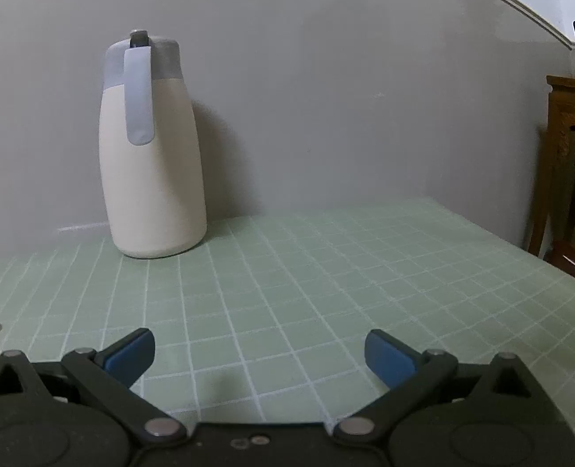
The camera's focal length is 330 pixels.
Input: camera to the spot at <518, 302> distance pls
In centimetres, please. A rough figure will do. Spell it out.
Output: Twenty-seven centimetres
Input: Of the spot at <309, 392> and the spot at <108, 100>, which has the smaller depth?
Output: The spot at <309, 392>
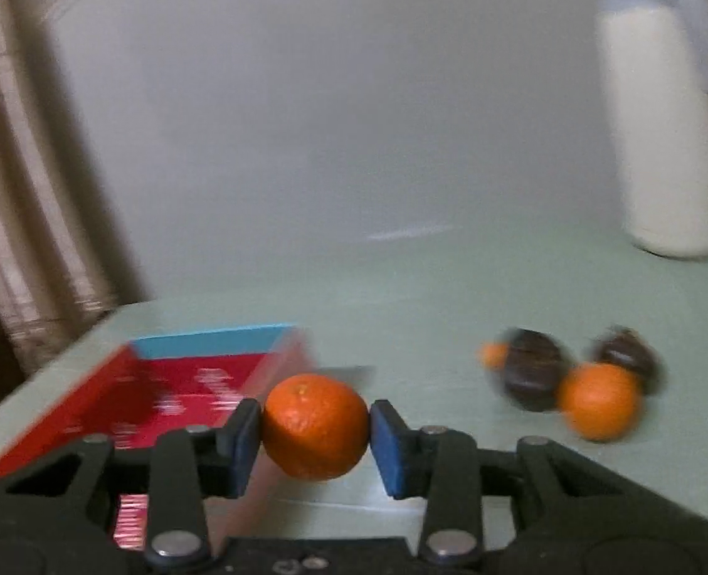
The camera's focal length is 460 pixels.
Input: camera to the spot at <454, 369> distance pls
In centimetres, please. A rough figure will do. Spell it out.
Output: Thirty-one centimetres
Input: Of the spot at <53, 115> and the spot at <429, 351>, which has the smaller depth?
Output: The spot at <429, 351>
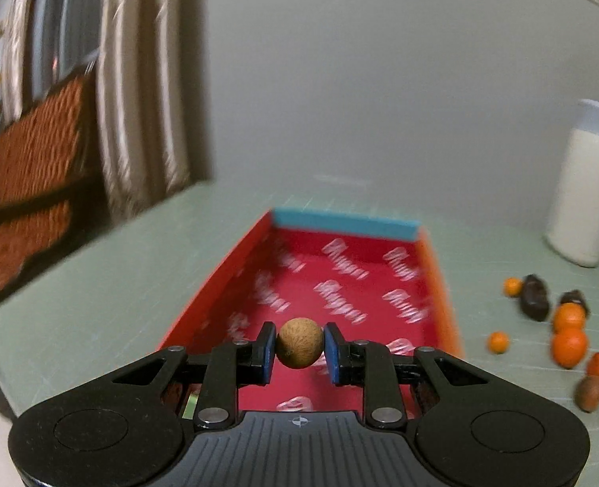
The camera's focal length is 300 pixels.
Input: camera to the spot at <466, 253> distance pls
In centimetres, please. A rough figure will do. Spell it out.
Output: Thirty-six centimetres
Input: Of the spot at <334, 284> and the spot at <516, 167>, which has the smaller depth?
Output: The spot at <334, 284>
